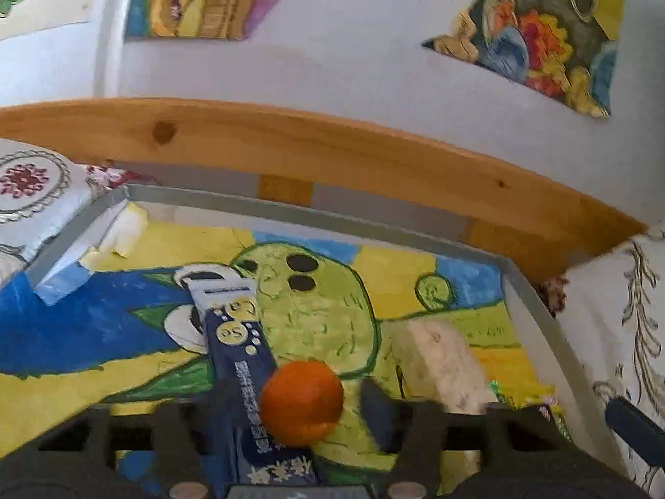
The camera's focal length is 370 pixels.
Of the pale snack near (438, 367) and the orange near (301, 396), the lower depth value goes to the orange.
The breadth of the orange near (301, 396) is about 3 centimetres.
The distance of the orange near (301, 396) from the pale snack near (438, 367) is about 9 centimetres.
